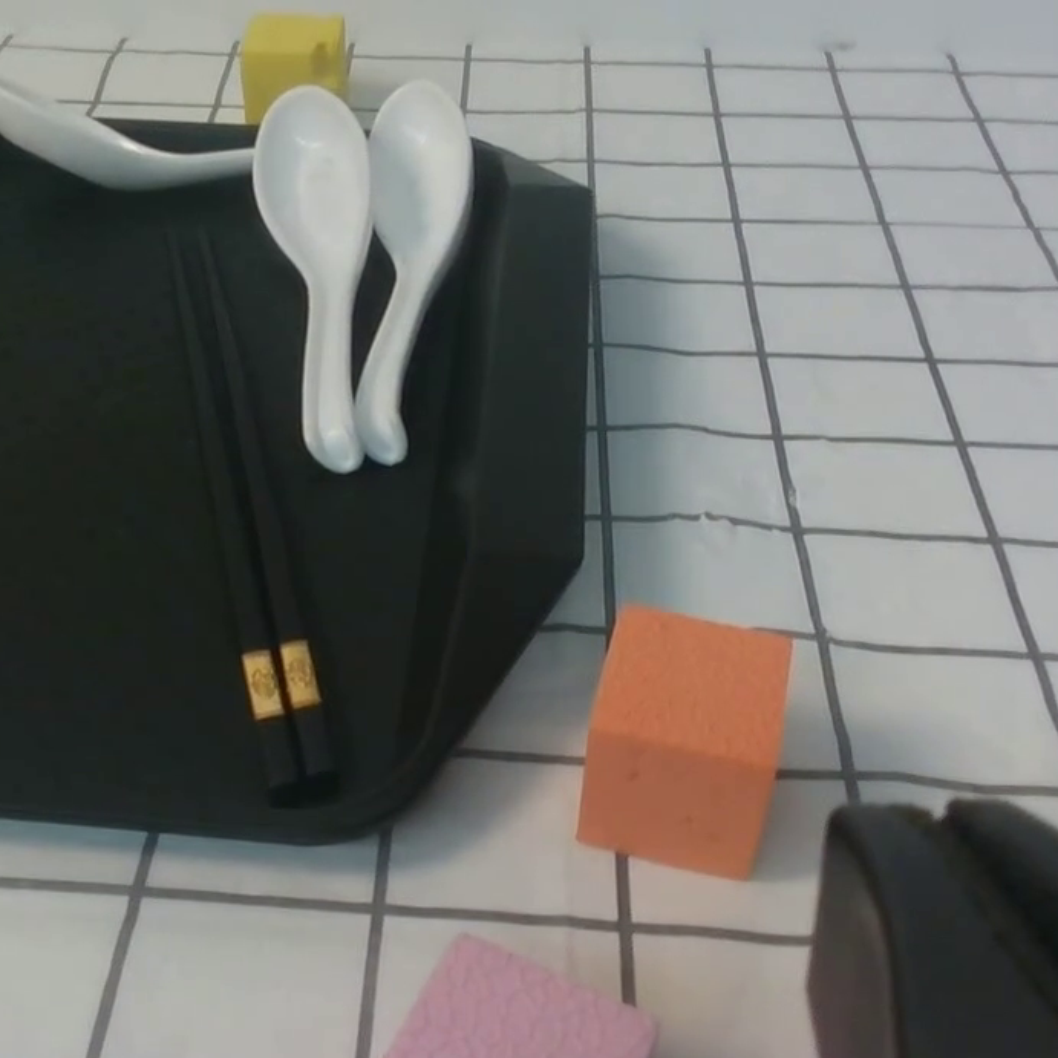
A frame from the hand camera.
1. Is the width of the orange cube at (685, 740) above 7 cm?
no
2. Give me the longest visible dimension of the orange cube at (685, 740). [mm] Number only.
50
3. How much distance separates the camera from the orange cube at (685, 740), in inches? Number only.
10.4
